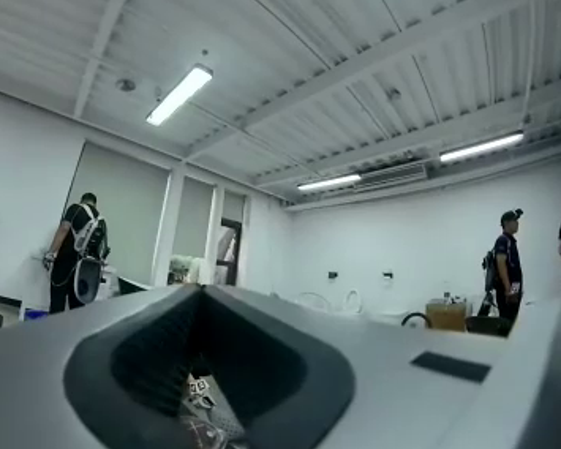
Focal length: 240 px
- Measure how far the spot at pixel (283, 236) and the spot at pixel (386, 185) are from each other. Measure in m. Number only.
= 2.47
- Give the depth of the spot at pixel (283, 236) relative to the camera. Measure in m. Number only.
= 5.78
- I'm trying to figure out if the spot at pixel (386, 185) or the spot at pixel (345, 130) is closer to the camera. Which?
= spot at pixel (345, 130)
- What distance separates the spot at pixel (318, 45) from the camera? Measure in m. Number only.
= 1.77
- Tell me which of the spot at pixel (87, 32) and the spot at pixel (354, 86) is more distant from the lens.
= spot at pixel (354, 86)
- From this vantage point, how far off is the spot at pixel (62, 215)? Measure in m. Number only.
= 2.28
